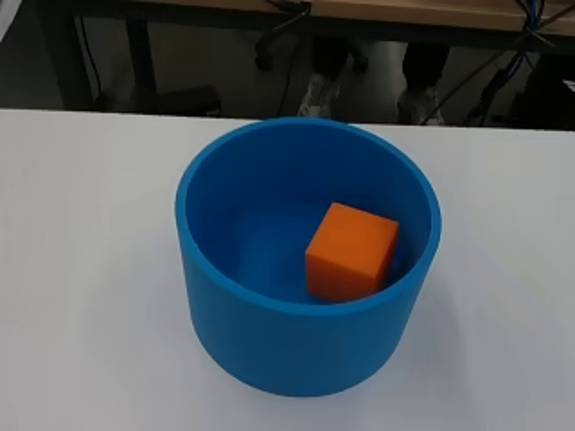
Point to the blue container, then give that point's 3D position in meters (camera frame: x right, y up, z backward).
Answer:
(270,336), at (-0.011, -0.069, -0.310)

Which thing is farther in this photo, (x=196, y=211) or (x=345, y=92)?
(x=345, y=92)

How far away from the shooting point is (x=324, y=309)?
290 mm

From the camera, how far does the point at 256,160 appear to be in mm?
402

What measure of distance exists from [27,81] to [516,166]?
1.309 m

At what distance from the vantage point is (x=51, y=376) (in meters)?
0.362

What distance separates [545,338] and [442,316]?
75 mm

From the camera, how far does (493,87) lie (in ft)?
3.462

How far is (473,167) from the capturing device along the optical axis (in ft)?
1.716

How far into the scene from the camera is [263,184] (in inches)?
16.68

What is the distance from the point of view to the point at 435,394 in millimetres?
372

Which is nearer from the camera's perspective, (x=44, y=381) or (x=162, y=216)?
(x=44, y=381)

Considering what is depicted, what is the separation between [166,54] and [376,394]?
2.060 m

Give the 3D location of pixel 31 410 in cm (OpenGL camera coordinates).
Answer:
(-16.3, -12.3, -34.7)

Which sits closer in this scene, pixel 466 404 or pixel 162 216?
pixel 466 404

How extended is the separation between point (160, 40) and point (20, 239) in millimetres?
1997

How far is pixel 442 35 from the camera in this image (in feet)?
3.342

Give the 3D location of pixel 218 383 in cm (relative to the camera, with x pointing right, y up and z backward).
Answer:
(-4.8, -11.3, -36.6)
